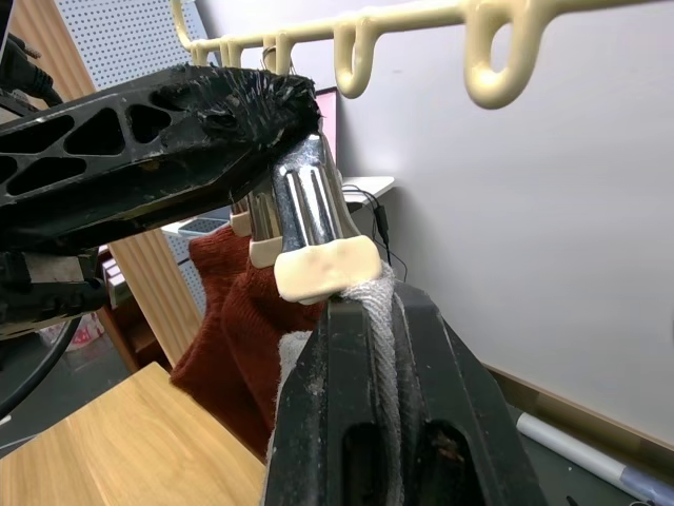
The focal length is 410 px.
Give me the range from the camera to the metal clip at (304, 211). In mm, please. 92
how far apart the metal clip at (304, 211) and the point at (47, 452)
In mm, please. 480
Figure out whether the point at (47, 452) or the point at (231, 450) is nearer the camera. point at (231, 450)
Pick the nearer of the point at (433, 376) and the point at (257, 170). point at (433, 376)
